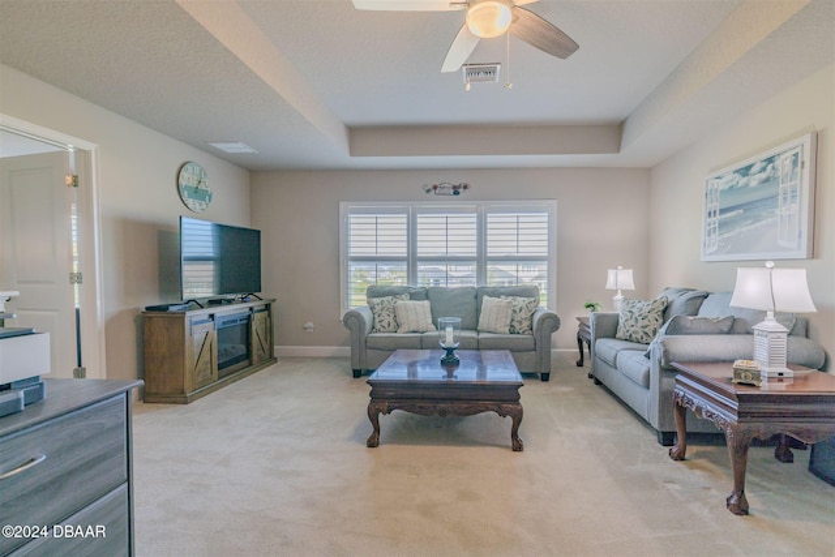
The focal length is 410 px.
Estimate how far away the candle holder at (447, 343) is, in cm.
317.6
